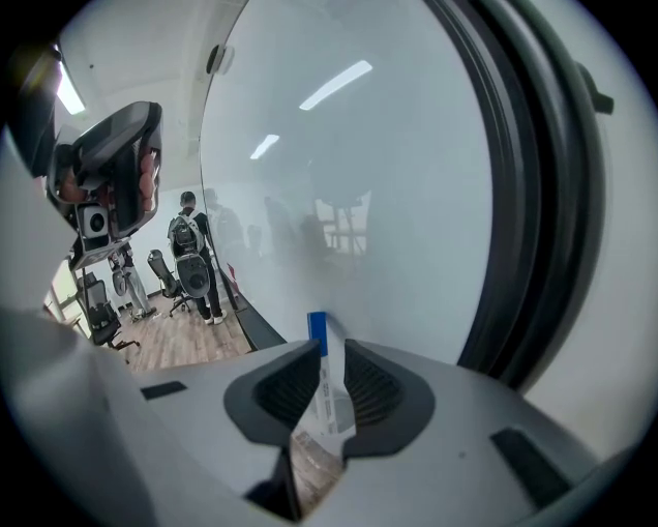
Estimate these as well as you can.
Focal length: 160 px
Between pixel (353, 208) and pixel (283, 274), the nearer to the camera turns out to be pixel (353, 208).
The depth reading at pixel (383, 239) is 0.088 m.
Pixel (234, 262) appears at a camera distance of 0.440 m.
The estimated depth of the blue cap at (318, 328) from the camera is 0.149 m.
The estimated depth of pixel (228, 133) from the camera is 0.241 m.
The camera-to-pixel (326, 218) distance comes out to 0.119 m.
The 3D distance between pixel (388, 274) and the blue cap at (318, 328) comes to 0.094 m.
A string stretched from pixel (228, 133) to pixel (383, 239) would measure 0.393 m.
